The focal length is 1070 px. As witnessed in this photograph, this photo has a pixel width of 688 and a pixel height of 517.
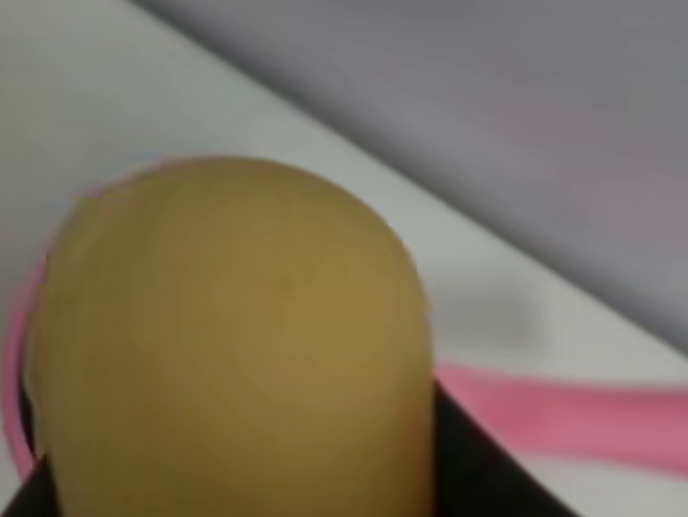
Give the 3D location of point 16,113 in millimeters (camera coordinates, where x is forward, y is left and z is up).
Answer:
(306, 95, 42)

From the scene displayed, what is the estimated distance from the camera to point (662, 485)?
1.057 feet

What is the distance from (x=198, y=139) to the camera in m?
0.318

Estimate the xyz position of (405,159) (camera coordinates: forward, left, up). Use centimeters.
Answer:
(32.9, -1.9, 3.0)

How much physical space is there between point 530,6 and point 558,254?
0.336ft

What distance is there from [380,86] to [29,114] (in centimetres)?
10.2

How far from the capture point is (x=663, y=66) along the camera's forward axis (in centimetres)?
24.8

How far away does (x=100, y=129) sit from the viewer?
1.022ft

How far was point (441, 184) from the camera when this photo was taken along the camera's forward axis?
0.331m

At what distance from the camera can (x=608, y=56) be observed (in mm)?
254

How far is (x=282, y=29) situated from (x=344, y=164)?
0.144ft

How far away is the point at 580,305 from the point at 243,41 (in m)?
0.129

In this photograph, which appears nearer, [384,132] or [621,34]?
[621,34]

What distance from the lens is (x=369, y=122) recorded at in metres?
0.324

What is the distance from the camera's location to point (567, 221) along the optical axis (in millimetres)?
321

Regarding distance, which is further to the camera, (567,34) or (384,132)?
(384,132)

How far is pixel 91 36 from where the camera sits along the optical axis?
31.8cm

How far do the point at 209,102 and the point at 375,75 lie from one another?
0.171ft

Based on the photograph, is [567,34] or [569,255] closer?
[567,34]

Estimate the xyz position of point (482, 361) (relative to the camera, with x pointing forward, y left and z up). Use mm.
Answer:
(315, -40, -30)

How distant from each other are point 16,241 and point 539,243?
0.155 metres
